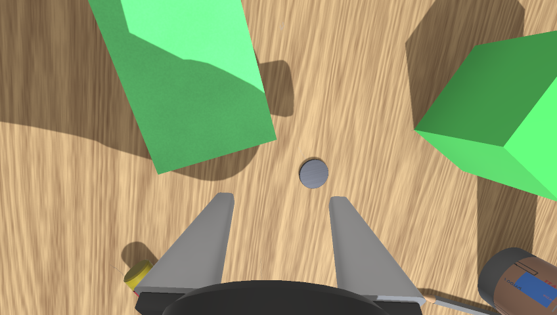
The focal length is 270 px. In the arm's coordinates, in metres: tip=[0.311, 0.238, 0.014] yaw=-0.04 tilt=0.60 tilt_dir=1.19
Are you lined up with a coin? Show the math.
Coin: at (313, 173)
Spot straight below the gripper: (266, 173)
Error right in the picture ~ 0.032 m
Error up in the picture ~ 0.000 m
Picture right, in the arm's axes = (cos(yaw), sin(yaw)) = (cos(-0.04), sin(-0.04)) = (0.999, -0.040)
Picture up, in the arm's axes = (-sin(yaw), cos(yaw)) = (0.040, 0.999)
Move = error right * picture right + error up * picture up = 0.032 * (0.999, -0.040) + 0.000 * (0.040, 0.999) = (0.032, -0.001) m
New position = tip + move = (0.311, 0.238) + (0.032, -0.001) = (0.343, 0.237) m
Distance to move = sqrt(0.032**2 + (-0.001)**2) = 0.032 m
Lined up (within 0.02 m)? 0.032 >= 0.02, so no
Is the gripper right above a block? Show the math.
Block: at (187, 77)
Spot straight below the gripper: (266, 173)
Error right in the picture ~ -0.041 m
Error up in the picture ~ 0.057 m
Picture right, in the arm's axes = (cos(yaw), sin(yaw)) = (cos(-0.04), sin(-0.04)) = (0.999, -0.040)
Picture up, in the arm's axes = (-sin(yaw), cos(yaw)) = (0.040, 0.999)
Move = error right * picture right + error up * picture up = -0.041 * (0.999, -0.040) + 0.057 * (0.040, 0.999) = (-0.039, 0.059) m
New position = tip + move = (0.311, 0.238) + (-0.039, 0.059) = (0.272, 0.297) m
Distance to move = sqrt((-0.039)**2 + 0.059**2) = 0.071 m
Lined up (within 0.02 m)? 0.071 >= 0.02, so no
